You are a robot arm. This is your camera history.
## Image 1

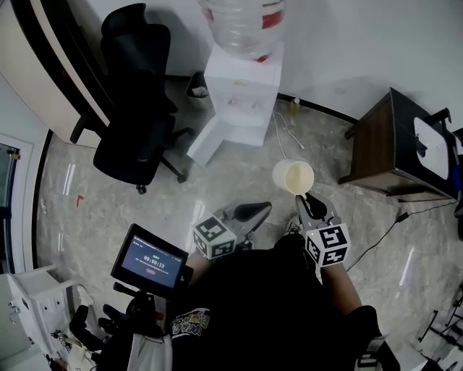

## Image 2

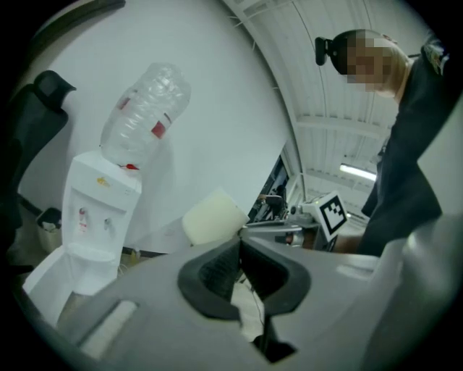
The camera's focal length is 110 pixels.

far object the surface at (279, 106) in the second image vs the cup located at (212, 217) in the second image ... the surface at (279, 106) in the second image
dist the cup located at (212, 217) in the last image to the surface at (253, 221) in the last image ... 254cm
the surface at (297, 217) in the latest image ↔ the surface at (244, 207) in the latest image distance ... 147cm
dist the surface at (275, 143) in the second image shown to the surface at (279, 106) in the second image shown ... 64cm
